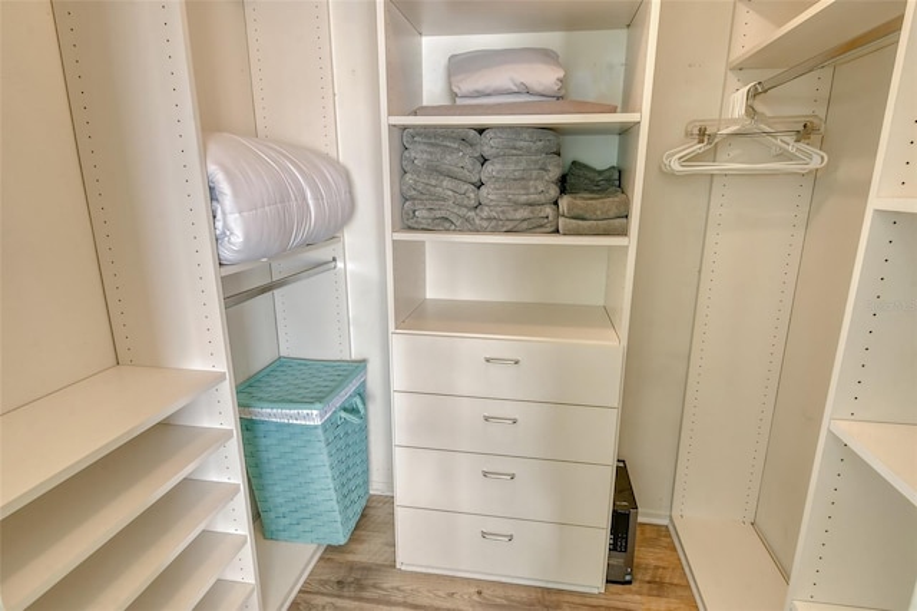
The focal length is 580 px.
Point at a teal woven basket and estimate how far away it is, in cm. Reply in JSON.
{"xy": [307, 448], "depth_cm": 168.6}
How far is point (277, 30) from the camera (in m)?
1.738
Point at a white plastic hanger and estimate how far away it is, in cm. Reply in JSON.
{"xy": [747, 129], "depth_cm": 152.1}
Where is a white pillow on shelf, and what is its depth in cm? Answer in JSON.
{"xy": [506, 72], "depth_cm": 153.9}
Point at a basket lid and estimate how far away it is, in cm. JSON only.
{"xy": [300, 389], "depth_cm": 175.7}
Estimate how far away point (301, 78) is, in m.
1.773
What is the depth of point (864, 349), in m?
1.041
